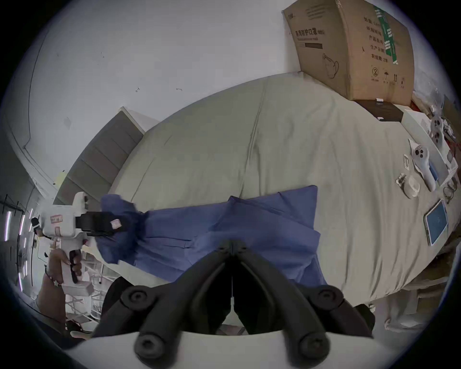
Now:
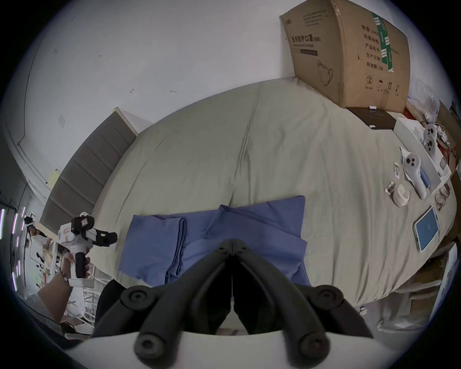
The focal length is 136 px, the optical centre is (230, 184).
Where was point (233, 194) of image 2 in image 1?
[243, 185]
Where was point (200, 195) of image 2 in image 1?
[209, 188]
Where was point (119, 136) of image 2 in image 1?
[126, 134]
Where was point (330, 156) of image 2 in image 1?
[340, 147]
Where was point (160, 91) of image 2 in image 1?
[165, 89]
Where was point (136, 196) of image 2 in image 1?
[145, 192]
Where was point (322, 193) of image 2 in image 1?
[334, 184]
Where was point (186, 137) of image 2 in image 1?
[194, 133]
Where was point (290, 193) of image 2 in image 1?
[301, 184]
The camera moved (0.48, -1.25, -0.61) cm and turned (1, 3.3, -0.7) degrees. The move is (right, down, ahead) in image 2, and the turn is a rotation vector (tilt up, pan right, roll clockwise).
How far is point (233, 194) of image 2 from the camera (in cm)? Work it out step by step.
In image 1: (243, 185)
Lens distortion: small
With the camera's turn undone = (243, 185) rotated by (-1, -3.3, 0.7) degrees = (235, 187)
Shift in y = 187 - 194 = -7 px, too small to triangulate
Estimated depth ≈ 30.6 cm
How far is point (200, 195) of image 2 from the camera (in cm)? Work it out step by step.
In image 1: (209, 188)
Lens distortion: small
With the camera's turn undone = (209, 188) rotated by (-1, -3.3, 0.7) degrees = (201, 190)
Shift in y = 190 - 195 = -5 px, too small to triangulate
Estimated depth ≈ 33.8 cm
